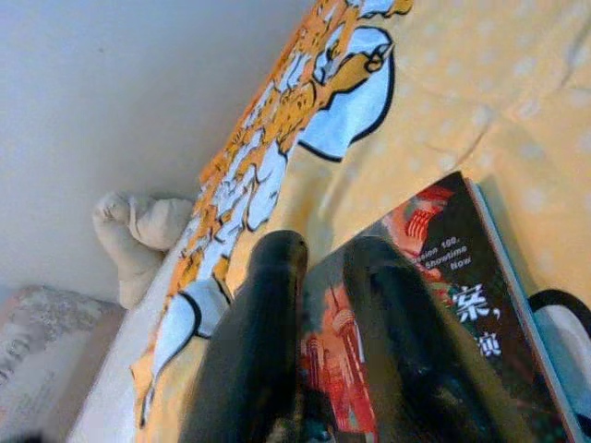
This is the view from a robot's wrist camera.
The spot at pixel (538, 166) is how far from the camera? No need to be exact. Say it as you would aloud.
Seventeen centimetres
Relative to the camera, is the spot at pixel (333, 18) nearer than the spot at pixel (512, 158)?
Nope
Of the spot at pixel (184, 218) and the spot at pixel (566, 137), which is a longer way from the camera?
The spot at pixel (184, 218)
How far is it from the spot at pixel (184, 218) over to the spot at pixel (560, 343)? No need to be exact. Say it as you would aloud.
One hundred twenty-four centimetres
Does the spot at pixel (560, 343) appear deeper in the image than the spot at pixel (50, 306)?
Nope
The spot at pixel (333, 18) is how far from the spot at pixel (512, 158)? No need to be exact. Say it as you would aloud.
Sixty-nine centimetres
